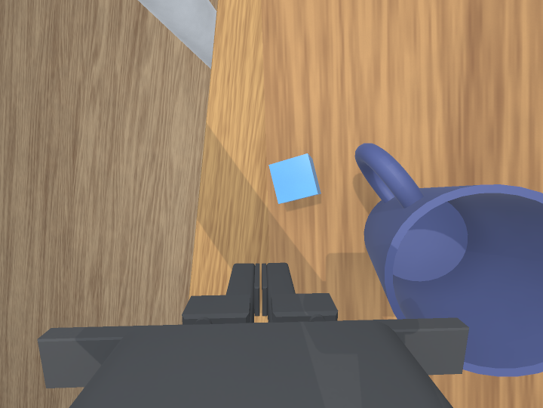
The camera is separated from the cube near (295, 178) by 17.9 cm.
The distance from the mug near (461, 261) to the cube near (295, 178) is 12.6 cm.
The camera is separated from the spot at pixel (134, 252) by 99.7 cm.
